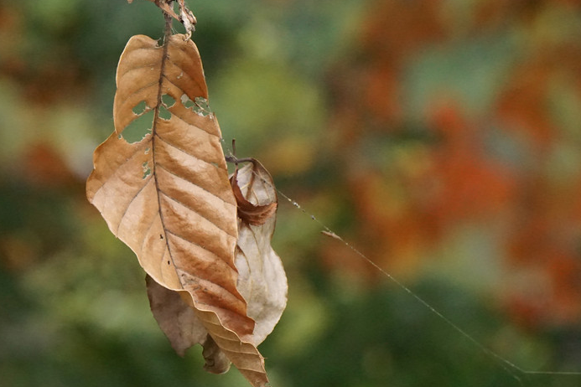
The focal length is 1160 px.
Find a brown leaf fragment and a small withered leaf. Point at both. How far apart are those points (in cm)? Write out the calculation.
Brown leaf fragment: at (177, 197), depth ≈ 25.9 cm
Small withered leaf: at (258, 250), depth ≈ 27.4 cm
Gap in the image plane ≈ 2.2 cm
Depth gap = 27.4 − 25.9 = 1.5 cm
Distance = √(gap in the image plane² + depth gap²) = √(2.2² + 1.5²) = 2.7 cm
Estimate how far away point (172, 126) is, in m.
0.261
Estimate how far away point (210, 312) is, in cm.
24.8
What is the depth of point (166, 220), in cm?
25.8
